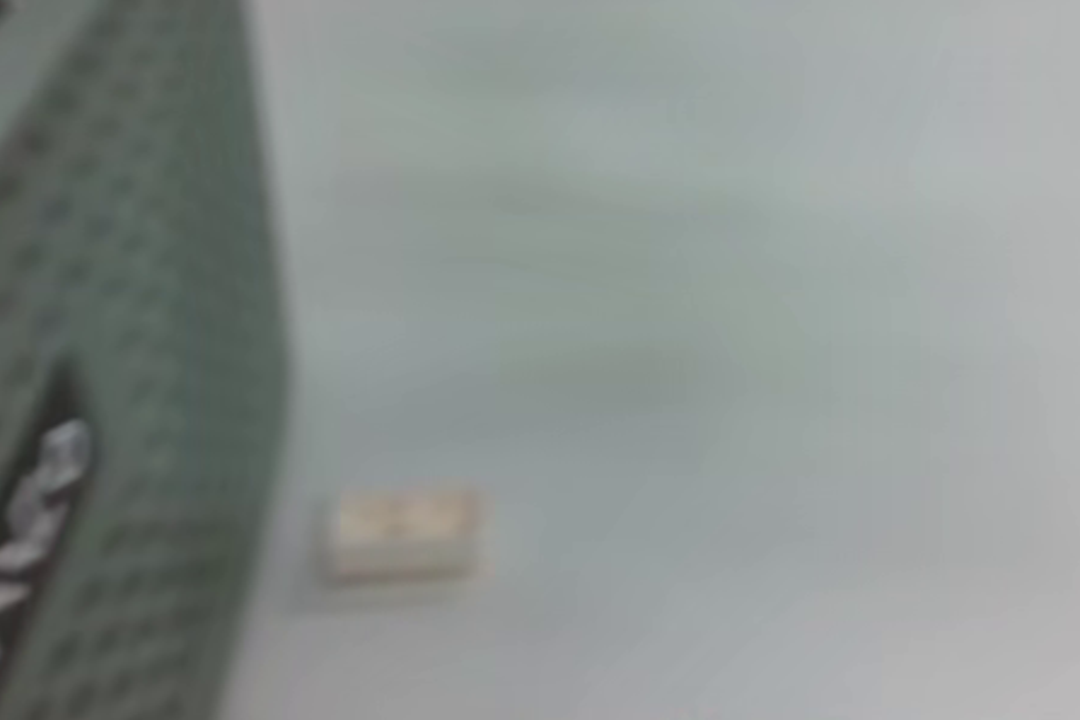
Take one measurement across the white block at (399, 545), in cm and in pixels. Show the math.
Actual span ≈ 1.8 cm
Edges: (396, 492), (401, 581)
Span in the image = sqrt((401 - 396)^2 + (581 - 492)^2) = 89 px
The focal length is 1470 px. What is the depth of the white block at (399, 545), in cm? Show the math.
Distance from the camera = focal length * actual span / span in the image = 1470 * 1.8 / 89 = 29.7 cm
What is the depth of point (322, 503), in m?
0.326
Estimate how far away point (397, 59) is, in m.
0.480
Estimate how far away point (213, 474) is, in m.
0.262
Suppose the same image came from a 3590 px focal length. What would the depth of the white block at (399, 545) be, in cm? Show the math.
Distance from the camera = focal length * actual span / span in the image = 3590 * 1.8 / 89 = 72.6 cm
